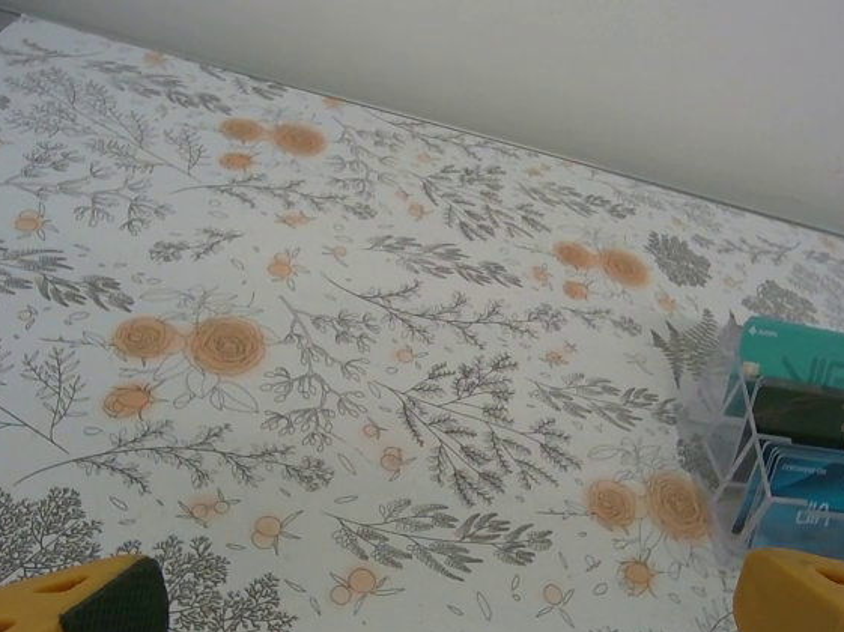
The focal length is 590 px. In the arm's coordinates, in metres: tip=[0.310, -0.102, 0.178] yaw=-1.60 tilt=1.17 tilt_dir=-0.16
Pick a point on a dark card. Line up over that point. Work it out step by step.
Dark card: at (816, 413)
Where the gripper would land: below the image
Offset right in the image ≈ 0.242 m
Offset up in the image ≈ 0.152 m
Image right, in the arm's axes = (cos(yaw), sin(yaw)) = (cos(-1.60), sin(-1.60)) = (-0.029, -1.000)
Image up, in the arm's axes = (-sin(yaw), cos(yaw)) = (1.000, -0.029)
Move = offset right × image right + offset up × image up = 0.242 × (-0.029, -1.000) + 0.152 × (1.000, -0.029) = (0.145, -0.246) m
Target = tip + move = (0.310, -0.102) + (0.145, -0.246) = (0.455, -0.348) m
Distance to move = √(0.145² + (-0.246)²) = 0.286 m
Already lined up (within 0.02 m)? 0.286 ≥ 0.02, so no
